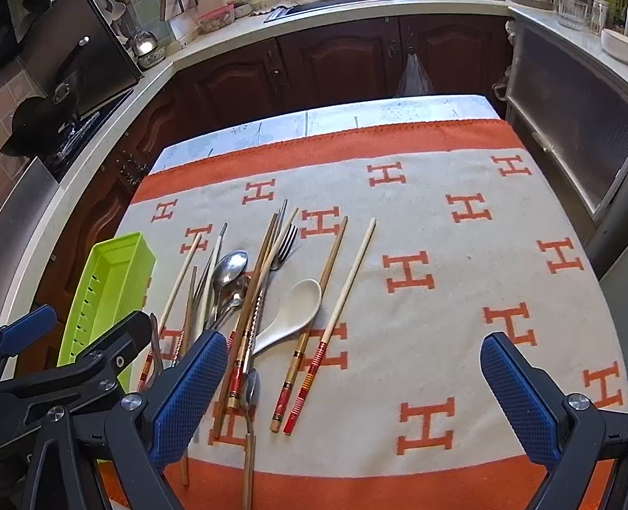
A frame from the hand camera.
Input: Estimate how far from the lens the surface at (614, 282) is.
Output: The surface at (614, 282) lies at roughly 46.2 centimetres from the camera.
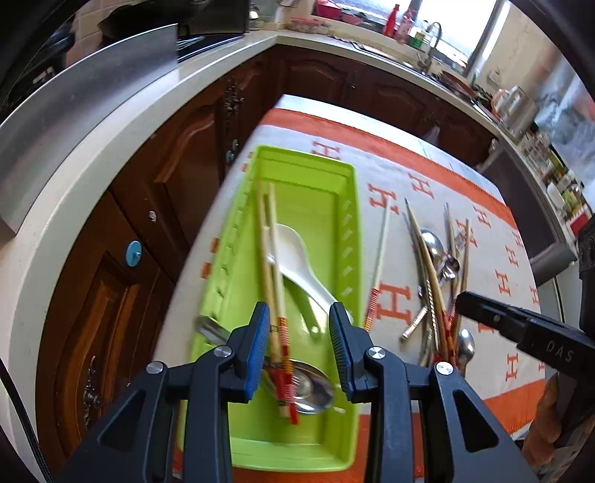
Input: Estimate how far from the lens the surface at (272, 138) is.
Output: The surface at (272, 138) lies at roughly 32.4 centimetres from the camera.
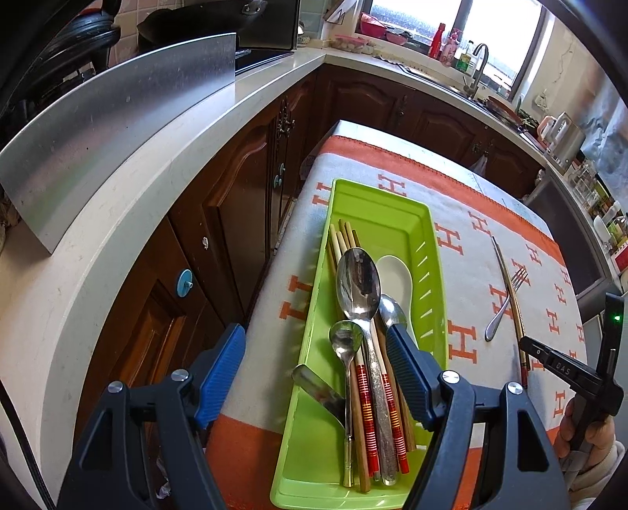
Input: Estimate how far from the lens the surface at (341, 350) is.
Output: The surface at (341, 350) lies at roughly 18.0 centimetres from the camera.
